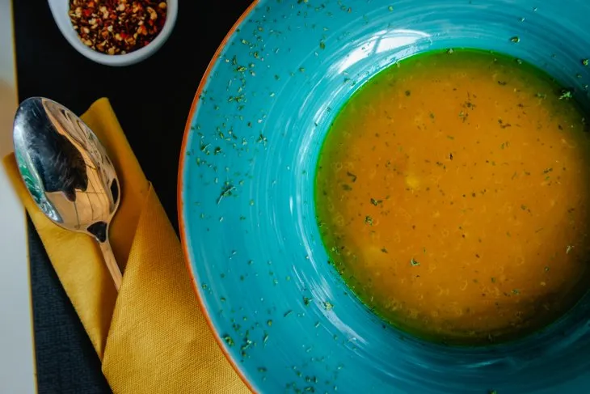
The actual distance between pixel (137, 126) and the silver spoon located at (66, 171) is close to 41 mm.
The camera is separated from the silver spoon located at (66, 171) by 400 mm.
As far as I can tell, pixel (137, 126) is 417 mm from the camera.
From the viewpoint of this photo, pixel (253, 336) is 370 mm away.
The camera sees pixel (125, 117) at a depth of 417 mm.
The Euclidean distance from pixel (253, 336) to pixel (164, 190) measures 89 mm.
Pixel (164, 190) is at a depth of 414 mm.
